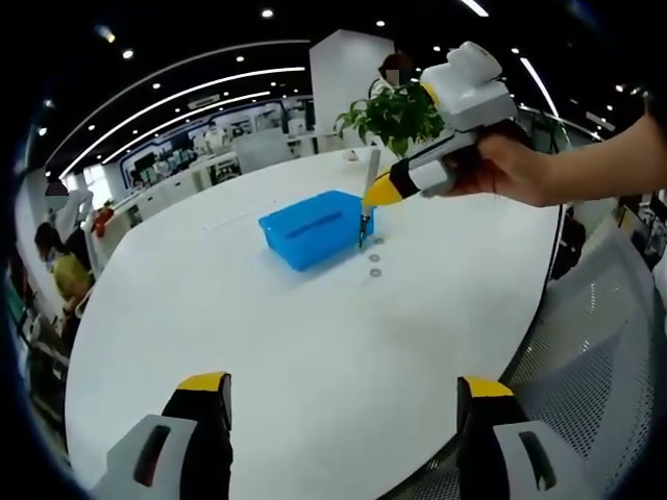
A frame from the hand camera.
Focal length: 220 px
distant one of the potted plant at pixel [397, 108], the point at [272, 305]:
The potted plant at pixel [397, 108].
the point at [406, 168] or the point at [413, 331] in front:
The point at [406, 168].
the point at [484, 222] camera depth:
389 mm.
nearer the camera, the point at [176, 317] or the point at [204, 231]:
The point at [176, 317].
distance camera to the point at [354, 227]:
339 mm.
